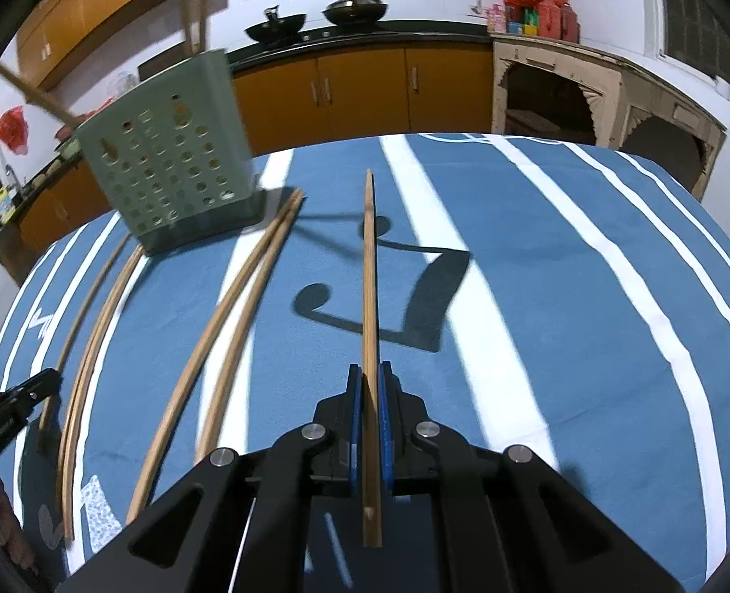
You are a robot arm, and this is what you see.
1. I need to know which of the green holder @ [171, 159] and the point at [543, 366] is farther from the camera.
green holder @ [171, 159]
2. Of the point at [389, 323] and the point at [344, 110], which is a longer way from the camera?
point at [344, 110]
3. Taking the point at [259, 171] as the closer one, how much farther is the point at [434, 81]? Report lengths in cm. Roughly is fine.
73
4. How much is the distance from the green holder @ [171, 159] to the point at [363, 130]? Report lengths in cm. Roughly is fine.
124
